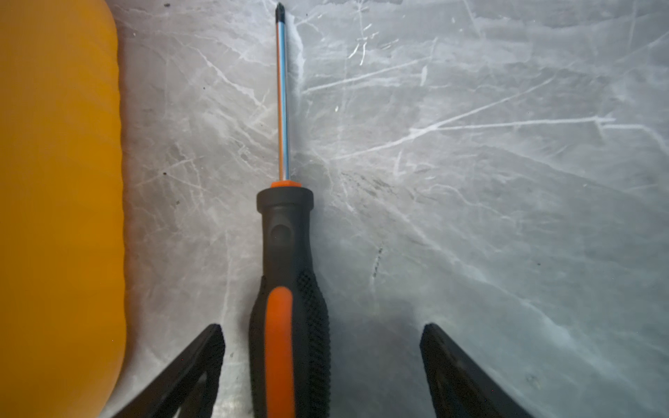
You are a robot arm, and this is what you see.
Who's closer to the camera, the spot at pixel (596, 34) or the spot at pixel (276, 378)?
spot at pixel (276, 378)
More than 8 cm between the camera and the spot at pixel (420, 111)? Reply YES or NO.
YES.
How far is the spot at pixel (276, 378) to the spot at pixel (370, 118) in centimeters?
11
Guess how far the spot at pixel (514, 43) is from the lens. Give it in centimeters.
13
